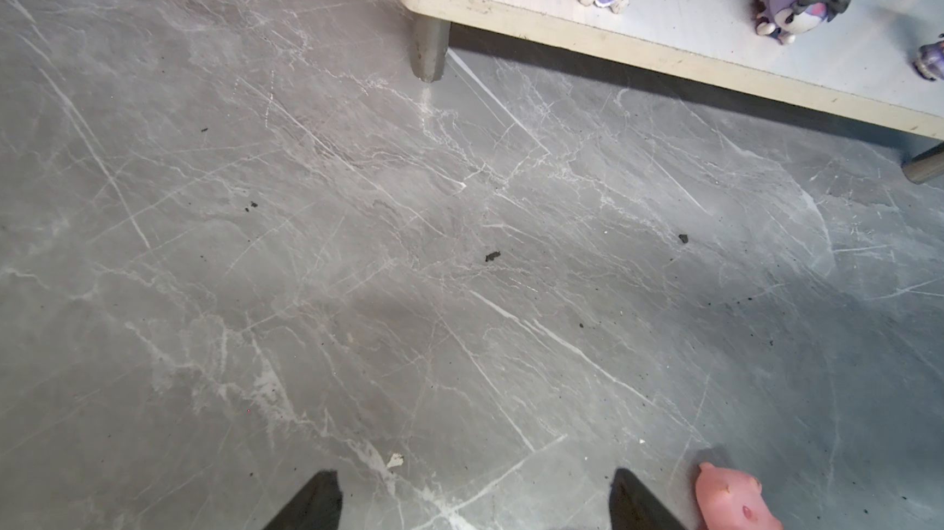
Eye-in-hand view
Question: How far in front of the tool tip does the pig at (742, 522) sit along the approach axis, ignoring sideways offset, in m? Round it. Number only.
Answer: 0.05

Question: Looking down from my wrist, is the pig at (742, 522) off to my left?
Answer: No

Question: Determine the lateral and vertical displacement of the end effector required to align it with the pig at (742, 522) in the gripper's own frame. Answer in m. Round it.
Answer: right by 0.13, down by 0.09

